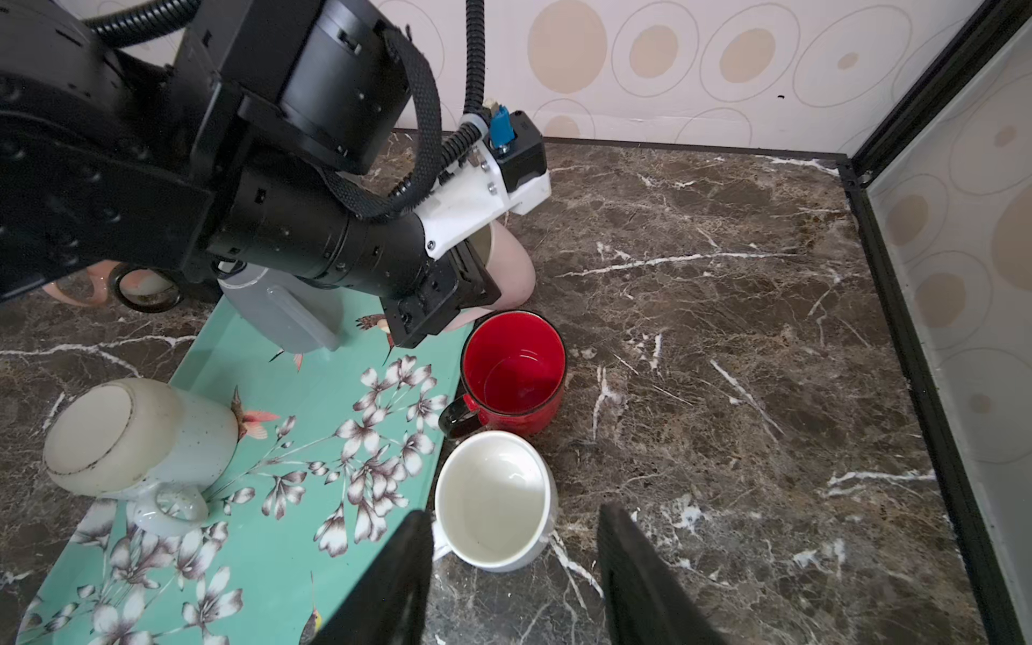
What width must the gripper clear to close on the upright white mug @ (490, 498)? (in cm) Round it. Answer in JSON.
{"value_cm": 9}
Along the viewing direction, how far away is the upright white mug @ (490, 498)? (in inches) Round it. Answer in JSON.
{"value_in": 10}
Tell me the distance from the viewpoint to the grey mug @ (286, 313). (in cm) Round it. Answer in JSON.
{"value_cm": 34}
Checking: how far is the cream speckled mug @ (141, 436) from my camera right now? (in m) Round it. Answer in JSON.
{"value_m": 0.28}
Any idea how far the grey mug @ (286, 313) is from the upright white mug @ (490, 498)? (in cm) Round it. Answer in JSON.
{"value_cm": 25}
